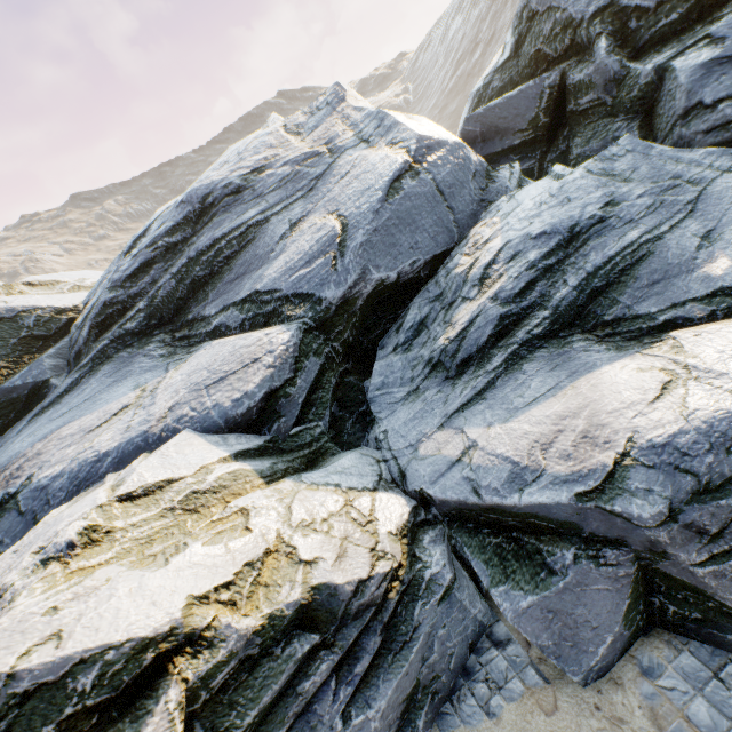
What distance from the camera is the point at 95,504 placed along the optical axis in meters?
3.95

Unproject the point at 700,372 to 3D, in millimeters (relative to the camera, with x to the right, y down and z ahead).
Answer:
(3222, 61, 3525)

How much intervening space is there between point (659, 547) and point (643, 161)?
5.74 metres

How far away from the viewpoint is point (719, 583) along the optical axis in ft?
10.1

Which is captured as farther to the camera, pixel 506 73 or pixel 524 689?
pixel 506 73

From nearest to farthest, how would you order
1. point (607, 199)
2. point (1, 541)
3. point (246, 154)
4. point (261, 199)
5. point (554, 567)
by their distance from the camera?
point (554, 567) → point (607, 199) → point (1, 541) → point (261, 199) → point (246, 154)

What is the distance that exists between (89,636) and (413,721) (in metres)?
3.30

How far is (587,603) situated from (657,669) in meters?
1.05

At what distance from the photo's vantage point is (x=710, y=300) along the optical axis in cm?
402

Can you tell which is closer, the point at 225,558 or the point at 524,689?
the point at 225,558

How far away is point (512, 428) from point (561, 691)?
2676 mm

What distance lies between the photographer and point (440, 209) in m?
7.43

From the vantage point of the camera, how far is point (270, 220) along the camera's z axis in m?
9.22

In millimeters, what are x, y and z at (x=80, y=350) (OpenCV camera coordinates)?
(-8607, -466, 11039)

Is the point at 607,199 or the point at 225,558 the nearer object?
the point at 225,558

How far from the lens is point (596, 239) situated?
205 inches

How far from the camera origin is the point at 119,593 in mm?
3129

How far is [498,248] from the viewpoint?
20.2 feet

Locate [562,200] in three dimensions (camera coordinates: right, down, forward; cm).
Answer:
(326, -274, 608)

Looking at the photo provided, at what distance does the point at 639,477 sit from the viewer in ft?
10.5

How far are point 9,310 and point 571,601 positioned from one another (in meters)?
17.3

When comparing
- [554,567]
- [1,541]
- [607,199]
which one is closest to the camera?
[554,567]

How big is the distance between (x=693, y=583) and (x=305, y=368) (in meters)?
5.22
